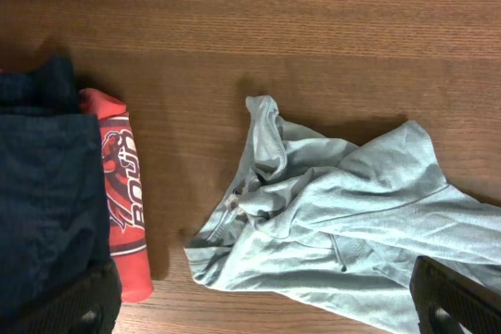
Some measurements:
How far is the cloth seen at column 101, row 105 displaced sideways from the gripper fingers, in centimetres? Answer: left: 14.8 cm
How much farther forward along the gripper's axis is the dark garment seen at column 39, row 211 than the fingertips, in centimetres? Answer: 13.0 cm
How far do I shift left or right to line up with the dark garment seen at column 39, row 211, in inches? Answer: left: 7.3 in
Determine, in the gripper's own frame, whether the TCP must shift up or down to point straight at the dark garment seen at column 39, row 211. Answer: down
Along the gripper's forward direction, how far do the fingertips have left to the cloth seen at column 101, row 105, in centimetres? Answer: 19.3 cm
